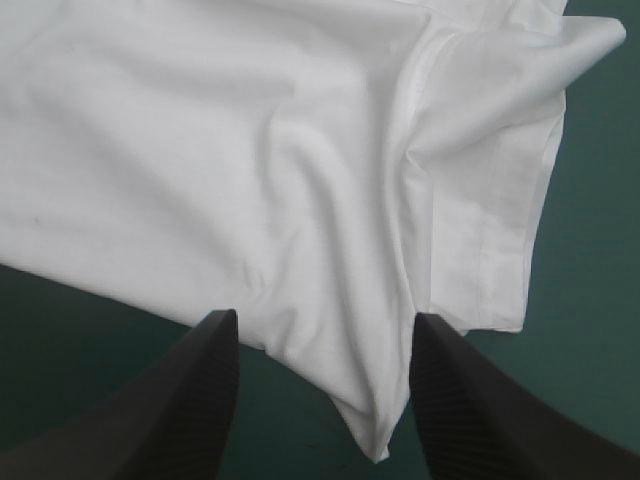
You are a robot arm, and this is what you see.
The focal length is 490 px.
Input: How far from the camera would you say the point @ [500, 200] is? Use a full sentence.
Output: The point @ [500, 200] has a depth from the camera of 27.5 cm.
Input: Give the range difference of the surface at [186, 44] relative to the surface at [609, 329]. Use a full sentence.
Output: From the viewpoint, the surface at [186, 44] is farther than the surface at [609, 329] by approximately 5.3 cm.
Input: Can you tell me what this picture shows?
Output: A loosely folded piece of white fabric lies on a dark green surface, with two black gripper fingers reaching in from the bottom.
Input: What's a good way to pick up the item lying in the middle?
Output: Pinch a raised fold and lift gently.
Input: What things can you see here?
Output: A rumpled white cloth, a dark green surface and two black gripper fingers.
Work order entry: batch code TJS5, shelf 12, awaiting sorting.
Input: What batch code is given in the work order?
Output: TJS5
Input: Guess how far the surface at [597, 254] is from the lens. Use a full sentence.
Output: The distance between the lens and the surface at [597, 254] is 26.7 cm.
